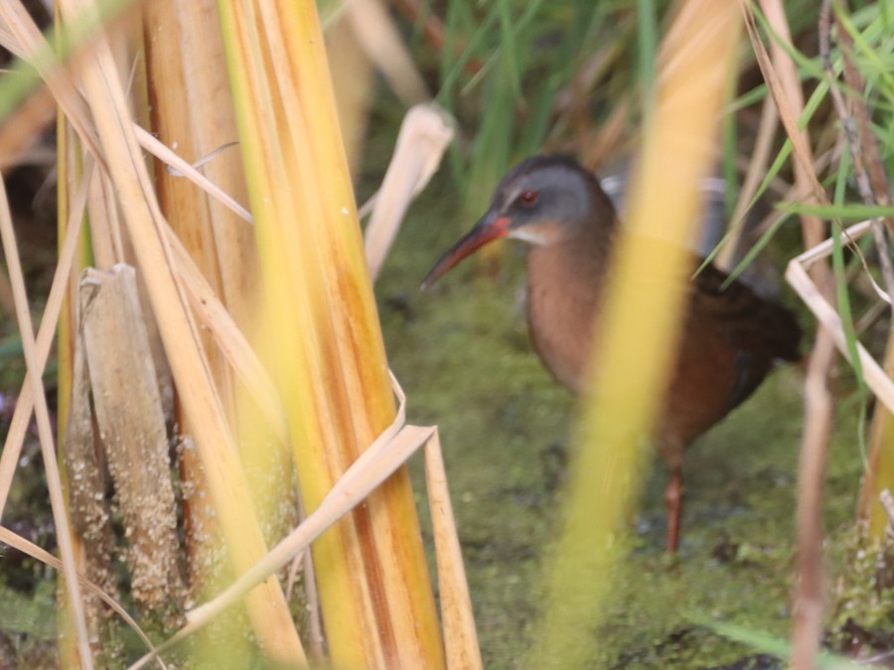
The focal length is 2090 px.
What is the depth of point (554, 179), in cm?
84.4
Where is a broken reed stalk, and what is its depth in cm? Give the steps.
Location: (131, 437)
Opposite edges: (102, 272), (167, 629)
Span in pixels = sqrt((167 - 102)**2 + (629 - 272)**2) = 363 px
Actual span ~ 11.8 cm
Depth = focal length * actual span / span in pixels = 2090 * 11.8 / 363 = 67.9 cm
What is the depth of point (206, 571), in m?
0.695
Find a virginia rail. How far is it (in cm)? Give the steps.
Location: (576, 296)
Opposite edges: (494, 196), (744, 399)
Span in pixels = sqrt((744 - 494)**2 + (399 - 196)**2) = 322 px
Actual span ~ 12.9 cm
Depth = focal length * actual span / span in pixels = 2090 * 12.9 / 322 = 83.7 cm
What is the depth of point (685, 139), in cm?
48.4
